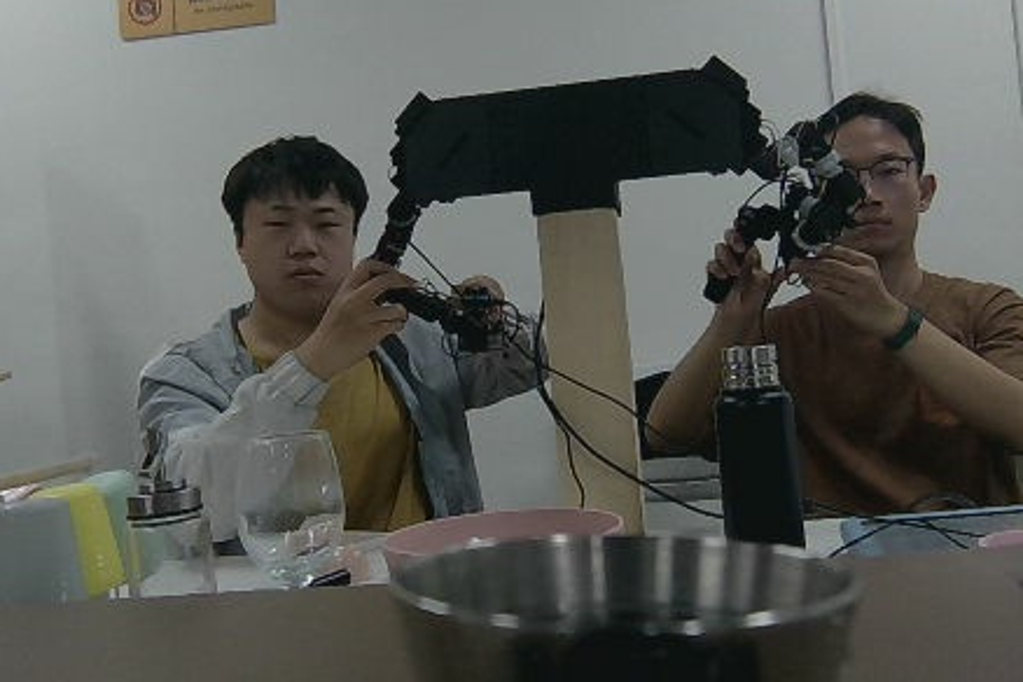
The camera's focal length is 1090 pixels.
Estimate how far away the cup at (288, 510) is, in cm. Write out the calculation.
True span ≈ 7.1 cm
Edge pixels: (239, 517), (341, 503)
Apparent span = sqrt((341 - 239)^2 + (517 - 503)^2) = 103 px
Depth = focal length * true span / apparent span = 1090 * 7.1 / 103 = 75.1 cm
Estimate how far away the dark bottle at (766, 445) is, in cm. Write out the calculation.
True span ≈ 6.7 cm
Edge pixels: (717, 450), (794, 443)
Apparent span = sqrt((794 - 717)^2 + (450 - 443)^2) = 77 px
Depth = focal length * true span / apparent span = 1090 * 6.7 / 77 = 94.8 cm
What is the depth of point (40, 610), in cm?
69.4
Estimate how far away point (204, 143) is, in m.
2.676
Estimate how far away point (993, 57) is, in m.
2.464
